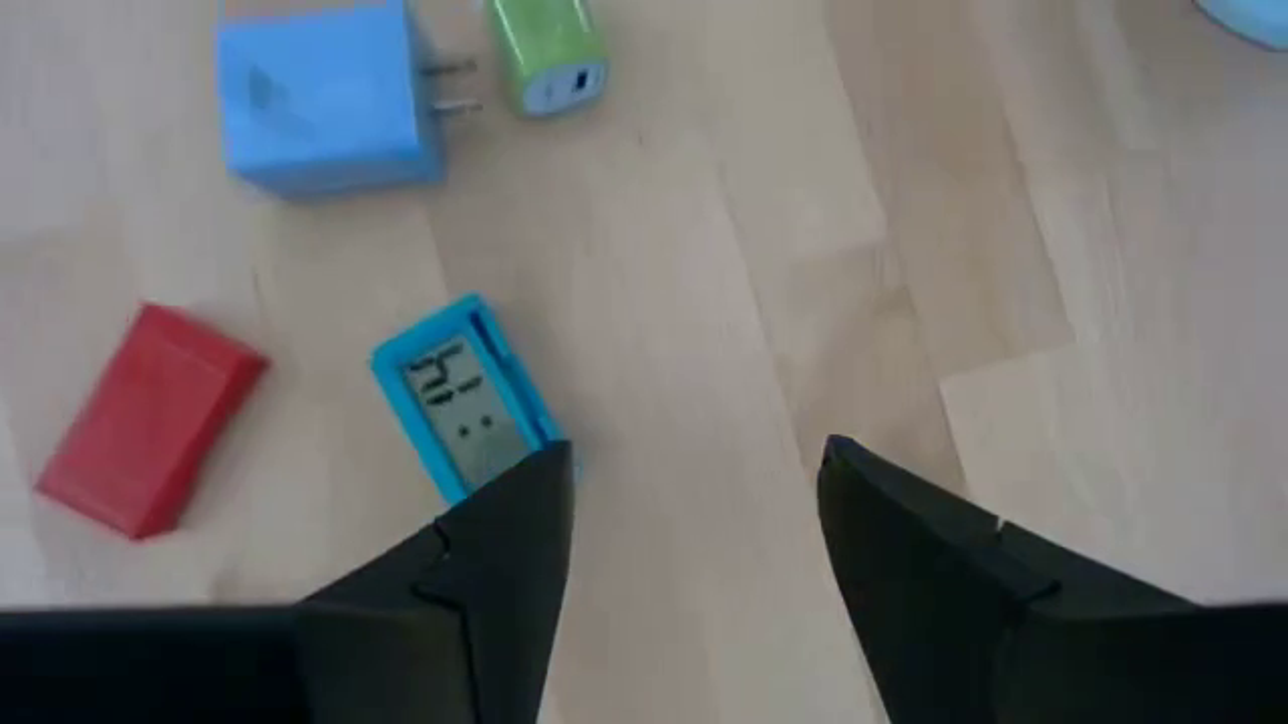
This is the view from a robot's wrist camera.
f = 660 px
[INFO] the red block at <147, 421> width: 3.5 cm
[INFO] the red block at <147, 421> end-to-end length: 6.3 cm
[INFO] the teal block at <465, 421> z-depth: 19.2 cm
